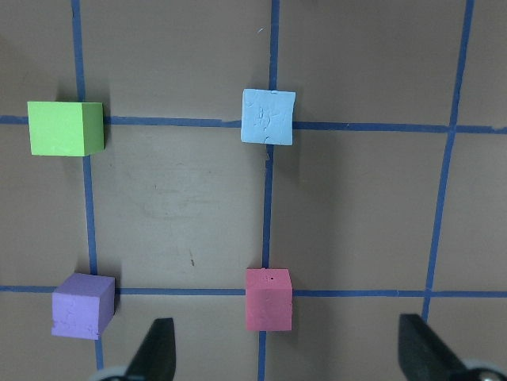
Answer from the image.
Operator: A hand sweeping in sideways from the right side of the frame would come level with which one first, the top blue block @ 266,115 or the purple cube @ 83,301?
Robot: The top blue block
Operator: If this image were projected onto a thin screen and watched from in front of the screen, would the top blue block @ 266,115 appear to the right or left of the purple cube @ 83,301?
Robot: Right
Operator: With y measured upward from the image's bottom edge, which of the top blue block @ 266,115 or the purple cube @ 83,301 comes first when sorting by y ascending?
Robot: The purple cube
